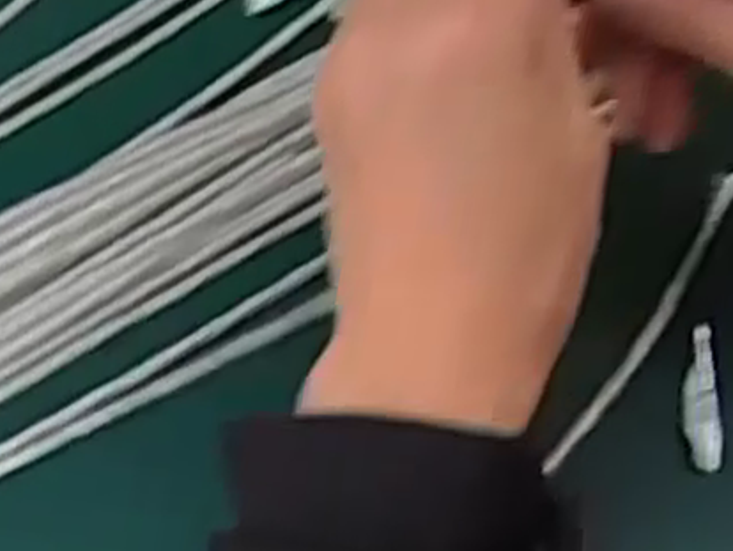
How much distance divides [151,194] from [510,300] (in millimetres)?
166

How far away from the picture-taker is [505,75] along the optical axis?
0.318 meters

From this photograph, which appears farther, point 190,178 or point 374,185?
point 190,178

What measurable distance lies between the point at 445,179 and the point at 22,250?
170mm

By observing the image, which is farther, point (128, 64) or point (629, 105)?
point (128, 64)

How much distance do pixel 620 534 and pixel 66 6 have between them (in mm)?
270

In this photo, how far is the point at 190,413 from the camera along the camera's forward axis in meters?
0.433

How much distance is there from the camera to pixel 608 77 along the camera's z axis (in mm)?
392

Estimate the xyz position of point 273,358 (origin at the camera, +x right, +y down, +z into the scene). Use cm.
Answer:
(-2.9, 2.6, 42.7)

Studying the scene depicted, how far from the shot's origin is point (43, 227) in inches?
16.95

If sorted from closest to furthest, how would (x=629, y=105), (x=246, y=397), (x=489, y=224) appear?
(x=489, y=224) → (x=629, y=105) → (x=246, y=397)

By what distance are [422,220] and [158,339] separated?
0.455 feet

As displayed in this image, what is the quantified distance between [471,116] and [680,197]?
0.164 meters

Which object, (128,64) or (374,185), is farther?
(128,64)

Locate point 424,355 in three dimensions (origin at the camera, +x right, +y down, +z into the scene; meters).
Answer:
(0.013, 0.018, 0.318)

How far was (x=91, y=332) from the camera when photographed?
425 millimetres

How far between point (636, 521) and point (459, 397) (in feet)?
0.539

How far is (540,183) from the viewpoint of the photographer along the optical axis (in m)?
0.320

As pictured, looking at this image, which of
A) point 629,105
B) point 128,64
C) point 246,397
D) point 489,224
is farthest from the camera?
point 128,64

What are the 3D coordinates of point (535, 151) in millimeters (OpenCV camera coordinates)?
(38, -29, 321)

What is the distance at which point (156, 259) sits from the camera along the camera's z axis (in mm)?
434

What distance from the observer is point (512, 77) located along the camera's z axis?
0.319 m

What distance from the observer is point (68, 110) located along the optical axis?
1.550ft
